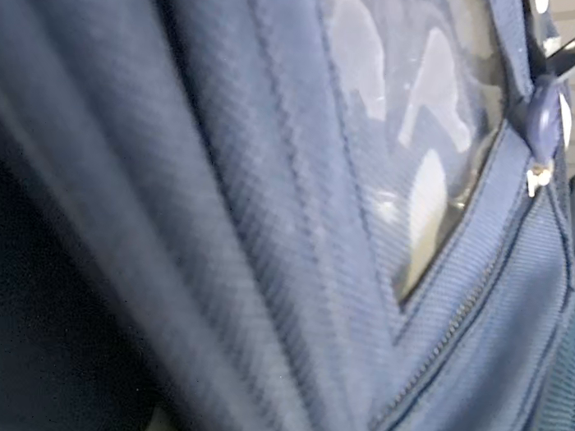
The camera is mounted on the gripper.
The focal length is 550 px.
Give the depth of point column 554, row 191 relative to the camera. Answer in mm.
Its depth is about 176 millimetres.
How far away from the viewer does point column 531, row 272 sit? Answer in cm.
Approximately 16.1 centimetres.
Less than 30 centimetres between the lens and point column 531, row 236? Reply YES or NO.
YES
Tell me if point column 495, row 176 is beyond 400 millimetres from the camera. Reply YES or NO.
NO
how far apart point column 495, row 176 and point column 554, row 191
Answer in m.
They're about 0.041 metres apart.
